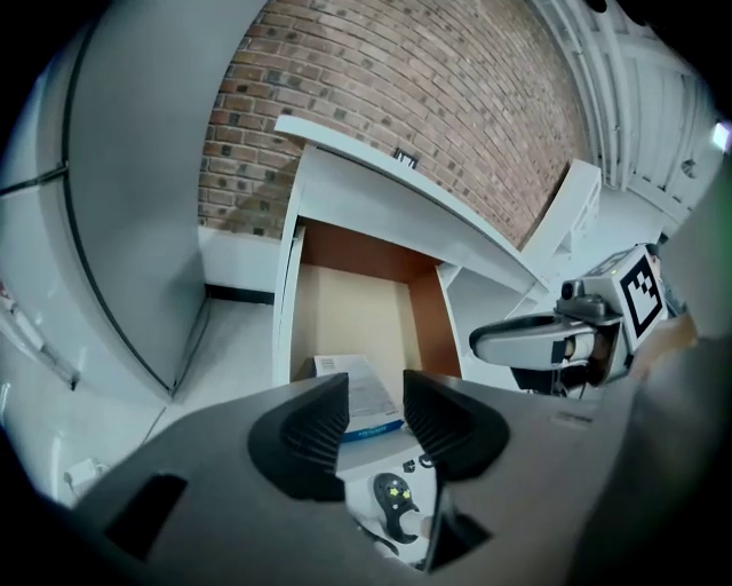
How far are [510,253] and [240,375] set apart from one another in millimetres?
931

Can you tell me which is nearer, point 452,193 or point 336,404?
point 336,404

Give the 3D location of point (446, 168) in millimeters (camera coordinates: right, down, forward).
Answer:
(368, -591, 703)

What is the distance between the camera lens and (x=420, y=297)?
1.315ft

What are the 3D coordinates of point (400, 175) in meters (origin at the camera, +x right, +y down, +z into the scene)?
(0.026, -0.101, 0.135)

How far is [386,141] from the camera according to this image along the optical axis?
565 millimetres

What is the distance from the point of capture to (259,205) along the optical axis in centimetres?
58.0

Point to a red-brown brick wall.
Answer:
(459, 103)

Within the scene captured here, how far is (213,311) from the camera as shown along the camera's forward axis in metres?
0.632

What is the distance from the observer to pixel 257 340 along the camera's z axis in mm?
677

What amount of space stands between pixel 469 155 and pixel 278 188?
91.0 centimetres

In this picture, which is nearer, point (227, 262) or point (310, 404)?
point (310, 404)

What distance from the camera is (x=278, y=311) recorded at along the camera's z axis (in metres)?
0.260

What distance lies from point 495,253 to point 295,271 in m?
0.419

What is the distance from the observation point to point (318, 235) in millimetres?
258

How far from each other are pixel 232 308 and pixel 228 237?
1.076ft

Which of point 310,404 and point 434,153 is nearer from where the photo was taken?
point 310,404

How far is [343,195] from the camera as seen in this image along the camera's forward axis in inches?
7.36
